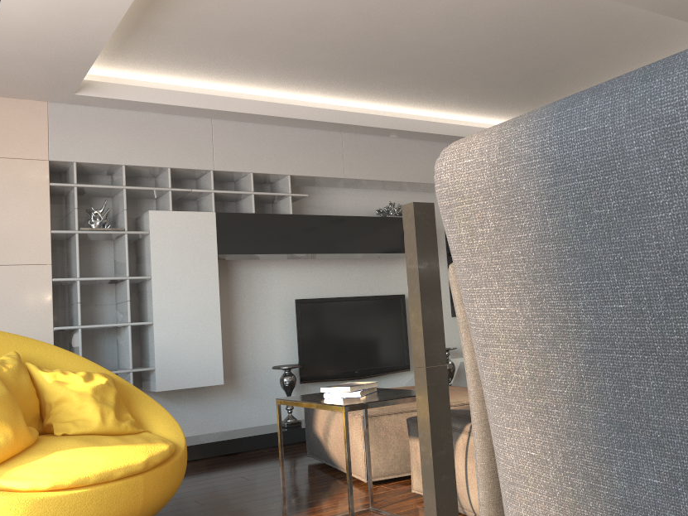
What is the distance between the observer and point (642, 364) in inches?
14.6

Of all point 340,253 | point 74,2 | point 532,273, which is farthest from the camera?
point 340,253

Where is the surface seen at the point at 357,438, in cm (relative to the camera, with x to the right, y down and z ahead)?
(7, 97, 392)

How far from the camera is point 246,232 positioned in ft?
18.6

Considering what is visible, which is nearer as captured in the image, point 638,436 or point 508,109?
point 638,436

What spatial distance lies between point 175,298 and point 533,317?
508cm

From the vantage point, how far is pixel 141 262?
5509 millimetres

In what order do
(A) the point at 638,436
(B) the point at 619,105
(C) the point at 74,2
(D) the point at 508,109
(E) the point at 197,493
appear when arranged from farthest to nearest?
(D) the point at 508,109, (E) the point at 197,493, (C) the point at 74,2, (A) the point at 638,436, (B) the point at 619,105

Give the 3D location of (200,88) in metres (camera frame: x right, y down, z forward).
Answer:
(-1.06, -1.26, 5.50)

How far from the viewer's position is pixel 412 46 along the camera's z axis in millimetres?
4870

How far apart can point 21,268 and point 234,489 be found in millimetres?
2047

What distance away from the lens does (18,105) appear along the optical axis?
498 centimetres

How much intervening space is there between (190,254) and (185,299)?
329mm

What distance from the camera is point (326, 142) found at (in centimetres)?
611

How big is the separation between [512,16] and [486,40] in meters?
0.38

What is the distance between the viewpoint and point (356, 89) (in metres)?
5.70

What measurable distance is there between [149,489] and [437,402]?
1322 millimetres

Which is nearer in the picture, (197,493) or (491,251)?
(491,251)

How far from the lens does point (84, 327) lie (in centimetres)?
502

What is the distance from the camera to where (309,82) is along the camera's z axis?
18.0 feet

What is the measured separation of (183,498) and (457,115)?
4.10 meters

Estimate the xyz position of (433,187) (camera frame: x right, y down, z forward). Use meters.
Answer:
(0.84, -0.66, 6.82)

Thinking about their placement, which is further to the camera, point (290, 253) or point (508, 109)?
point (508, 109)
